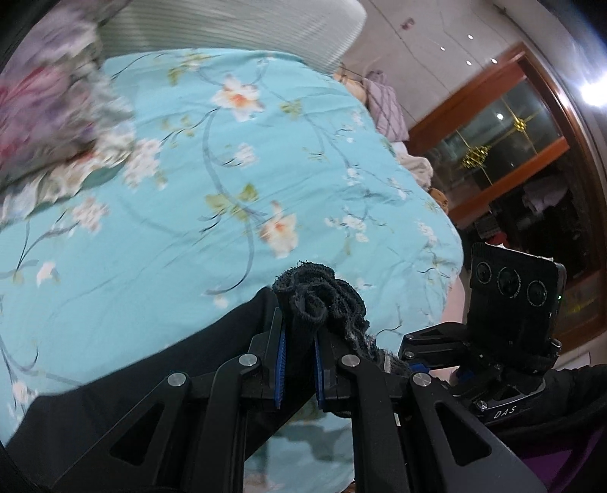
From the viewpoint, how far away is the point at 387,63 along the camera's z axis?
114.9cm

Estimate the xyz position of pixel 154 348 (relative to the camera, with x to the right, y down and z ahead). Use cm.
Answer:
(-13.3, 8.6, 17.5)

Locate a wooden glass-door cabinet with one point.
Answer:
[505,152]

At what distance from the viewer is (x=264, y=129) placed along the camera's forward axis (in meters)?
0.34

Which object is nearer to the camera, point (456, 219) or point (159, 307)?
point (159, 307)

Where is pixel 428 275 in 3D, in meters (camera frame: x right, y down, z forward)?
(0.290, 0.045, 0.466)

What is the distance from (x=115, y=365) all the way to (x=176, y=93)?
370mm

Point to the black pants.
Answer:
(167,364)

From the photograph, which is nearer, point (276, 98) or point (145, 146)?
point (145, 146)

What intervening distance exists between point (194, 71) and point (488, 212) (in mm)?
3815

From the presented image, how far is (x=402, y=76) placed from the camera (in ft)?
4.07

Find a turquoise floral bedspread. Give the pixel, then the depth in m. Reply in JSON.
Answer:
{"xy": [197, 212], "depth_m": 0.247}

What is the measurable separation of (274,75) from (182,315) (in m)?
0.47

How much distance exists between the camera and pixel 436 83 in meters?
1.19

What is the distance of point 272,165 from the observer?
0.32 m

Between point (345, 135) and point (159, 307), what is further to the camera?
point (345, 135)

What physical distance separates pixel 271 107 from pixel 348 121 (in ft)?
0.81

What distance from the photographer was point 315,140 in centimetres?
39.3

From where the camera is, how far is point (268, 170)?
12.35 inches

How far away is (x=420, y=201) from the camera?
574mm
